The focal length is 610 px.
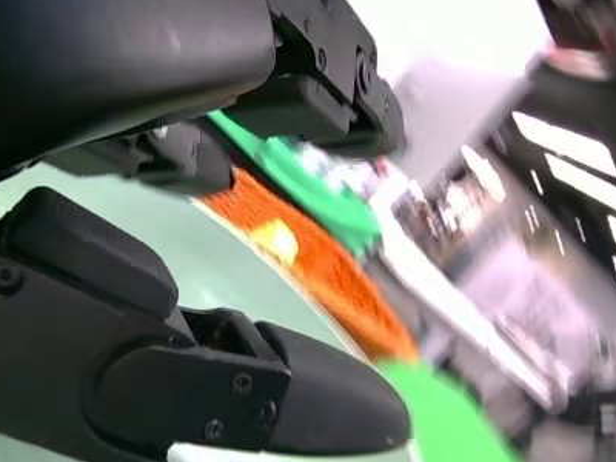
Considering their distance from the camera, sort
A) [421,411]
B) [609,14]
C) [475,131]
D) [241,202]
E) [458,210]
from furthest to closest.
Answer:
[458,210] → [609,14] → [475,131] → [421,411] → [241,202]

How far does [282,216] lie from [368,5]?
6.061 feet

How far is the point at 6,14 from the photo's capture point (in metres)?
0.066

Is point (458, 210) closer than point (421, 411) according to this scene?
No

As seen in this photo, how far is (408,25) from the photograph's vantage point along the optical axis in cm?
228.1

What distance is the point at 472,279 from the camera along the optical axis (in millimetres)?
6690

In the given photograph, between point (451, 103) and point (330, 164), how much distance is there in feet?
1.884

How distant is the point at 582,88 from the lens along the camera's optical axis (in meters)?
6.066

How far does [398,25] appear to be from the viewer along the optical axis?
2.265 meters

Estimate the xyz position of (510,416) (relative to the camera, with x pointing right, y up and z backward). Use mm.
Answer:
(626, -575, -1862)

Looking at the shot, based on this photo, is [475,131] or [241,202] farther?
[475,131]

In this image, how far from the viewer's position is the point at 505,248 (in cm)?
658.6

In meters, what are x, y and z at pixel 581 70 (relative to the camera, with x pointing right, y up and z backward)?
(2.660, 1.567, -5.929)

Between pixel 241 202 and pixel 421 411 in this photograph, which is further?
pixel 421 411

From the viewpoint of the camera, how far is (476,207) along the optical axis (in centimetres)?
636.7

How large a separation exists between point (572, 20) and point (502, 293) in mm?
2864

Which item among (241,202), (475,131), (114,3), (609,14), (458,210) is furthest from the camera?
(458,210)

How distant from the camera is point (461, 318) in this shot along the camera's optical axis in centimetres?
140.0

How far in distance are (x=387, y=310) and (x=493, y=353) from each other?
0.955 meters

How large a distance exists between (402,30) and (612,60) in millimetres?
3979

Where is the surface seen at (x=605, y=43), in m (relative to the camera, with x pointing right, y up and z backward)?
(2.583, 1.623, -5.280)

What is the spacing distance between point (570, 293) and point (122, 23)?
719.7 cm

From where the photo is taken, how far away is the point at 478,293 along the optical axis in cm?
673.2
